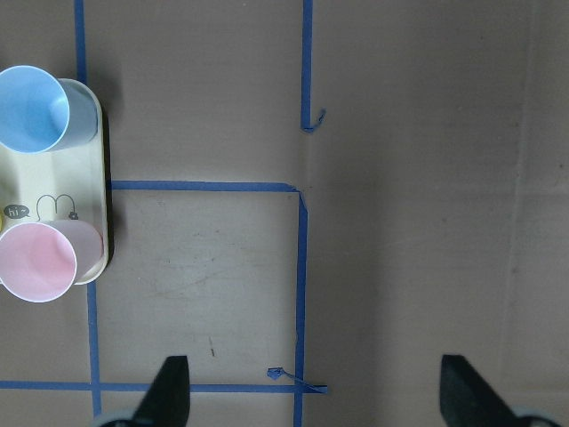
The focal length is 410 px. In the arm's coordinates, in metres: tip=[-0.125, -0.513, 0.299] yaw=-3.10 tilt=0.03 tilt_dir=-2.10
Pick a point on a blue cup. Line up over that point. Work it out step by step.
Blue cup: at (32, 108)
Where the gripper would land: (295, 242)
Error right in the image ≈ -0.266 m
Error up in the image ≈ 0.150 m
Image right, in the arm's axes = (cos(yaw), sin(yaw)) = (cos(-3.10), sin(-3.10)) = (-0.999, -0.042)
Image up, in the arm's axes = (-sin(yaw), cos(yaw)) = (0.042, -0.999)
Move = error right · image right + error up · image up = -0.266 · (-0.999, -0.042) + 0.150 · (0.042, -0.999) = (0.272, -0.139) m
New position = tip + move = (-0.125, -0.513) + (0.272, -0.139) = (0.147, -0.652) m
Length of the move = √(0.272² + (-0.139)²) = 0.305 m
Lined up to begin with (within 0.02 m)? 0.305 ≥ 0.02, so no
